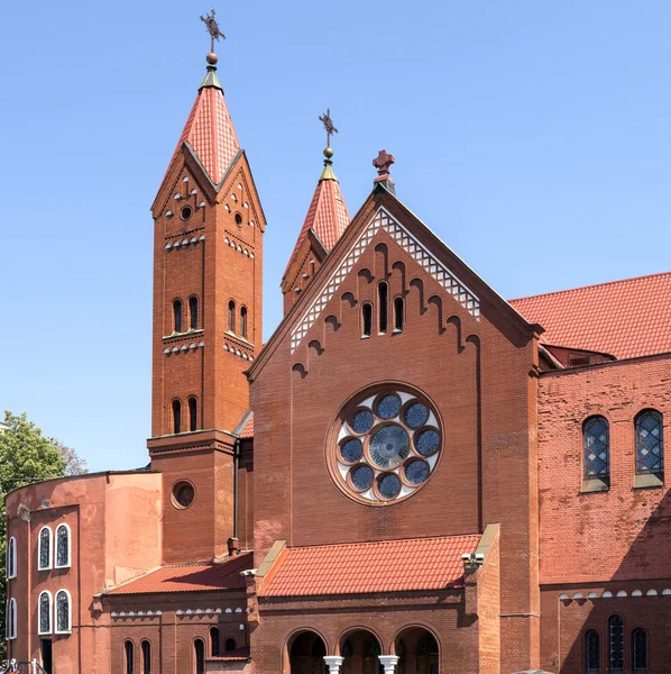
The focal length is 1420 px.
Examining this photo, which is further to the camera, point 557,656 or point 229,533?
point 229,533

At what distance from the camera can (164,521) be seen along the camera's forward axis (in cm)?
5806

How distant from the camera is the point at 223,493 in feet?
188

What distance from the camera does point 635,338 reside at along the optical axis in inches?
1953

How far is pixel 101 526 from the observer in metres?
56.0

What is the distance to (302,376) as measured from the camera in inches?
1994

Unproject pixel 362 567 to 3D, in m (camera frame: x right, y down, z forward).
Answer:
(0.90, 7.54, 46.41)

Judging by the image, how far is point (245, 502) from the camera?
189 ft

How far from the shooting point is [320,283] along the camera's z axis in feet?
168

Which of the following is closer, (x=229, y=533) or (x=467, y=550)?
(x=467, y=550)

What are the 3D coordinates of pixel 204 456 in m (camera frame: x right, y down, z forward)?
(-5.32, 4.86, 57.75)

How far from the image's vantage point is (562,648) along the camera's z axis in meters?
44.0

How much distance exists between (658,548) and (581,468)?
3.59 metres

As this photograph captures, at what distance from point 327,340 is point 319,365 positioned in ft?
3.02

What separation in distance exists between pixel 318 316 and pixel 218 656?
1257 cm

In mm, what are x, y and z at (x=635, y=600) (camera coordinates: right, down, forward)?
(9104, 7981, 43031)

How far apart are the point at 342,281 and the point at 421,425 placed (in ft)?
20.3

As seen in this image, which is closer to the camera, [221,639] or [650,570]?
[650,570]

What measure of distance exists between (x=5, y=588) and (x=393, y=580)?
30922mm

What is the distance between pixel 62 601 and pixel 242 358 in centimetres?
1259

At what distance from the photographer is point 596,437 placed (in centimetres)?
4519
